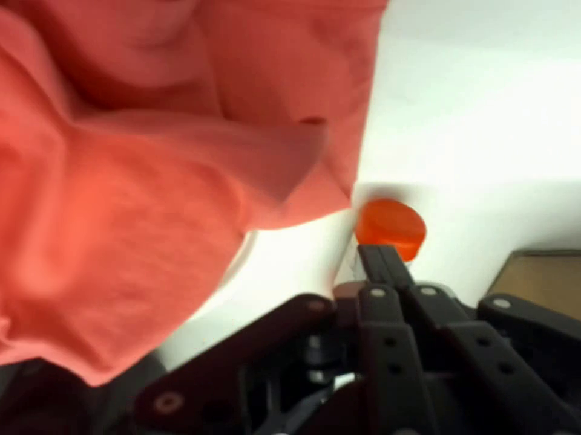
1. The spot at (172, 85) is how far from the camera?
161 mm
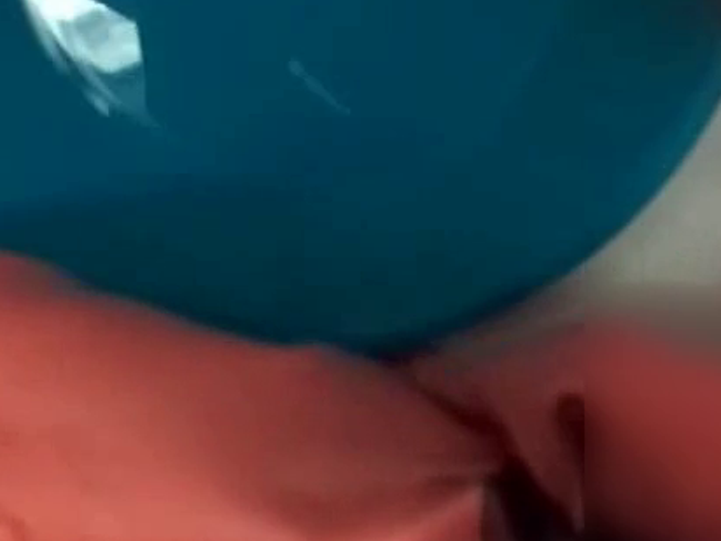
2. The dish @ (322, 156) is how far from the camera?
152 mm
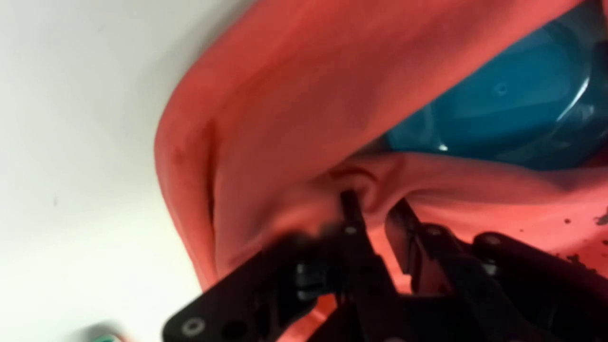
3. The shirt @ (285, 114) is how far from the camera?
142 mm
